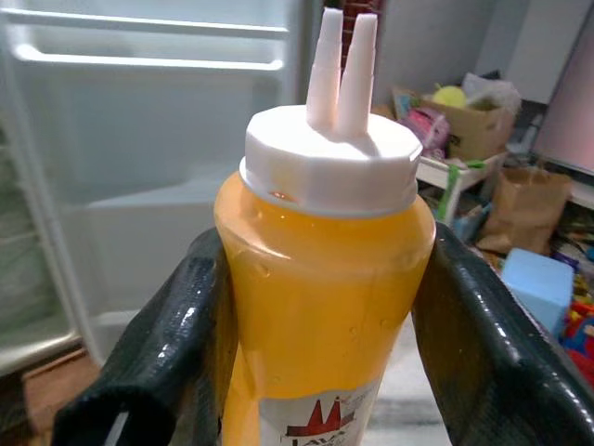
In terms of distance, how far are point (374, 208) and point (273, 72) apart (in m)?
0.525

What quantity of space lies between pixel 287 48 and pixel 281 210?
1.687 ft

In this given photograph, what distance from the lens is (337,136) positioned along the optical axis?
0.221 ft

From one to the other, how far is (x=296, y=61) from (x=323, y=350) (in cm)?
52.0

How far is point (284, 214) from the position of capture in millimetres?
68

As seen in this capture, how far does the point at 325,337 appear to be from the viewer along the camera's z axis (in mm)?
75

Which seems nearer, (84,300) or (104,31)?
(104,31)

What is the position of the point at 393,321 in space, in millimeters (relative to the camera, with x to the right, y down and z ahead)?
(20, 21, 78)

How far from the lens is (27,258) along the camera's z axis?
810 millimetres

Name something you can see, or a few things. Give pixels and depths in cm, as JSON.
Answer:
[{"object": "yellow sauce bottle", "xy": [325, 270], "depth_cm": 6.4}]

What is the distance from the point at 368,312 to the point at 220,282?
28mm

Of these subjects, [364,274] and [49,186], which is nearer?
[364,274]

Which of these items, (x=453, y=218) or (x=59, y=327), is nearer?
(x=59, y=327)

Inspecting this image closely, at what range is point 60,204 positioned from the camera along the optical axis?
56.4cm

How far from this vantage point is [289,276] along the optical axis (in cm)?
6.6

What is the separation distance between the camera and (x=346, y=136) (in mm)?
67

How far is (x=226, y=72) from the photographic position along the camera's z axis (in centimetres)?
54.3

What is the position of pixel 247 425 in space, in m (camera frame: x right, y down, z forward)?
(-0.013, 0.052, 0.097)
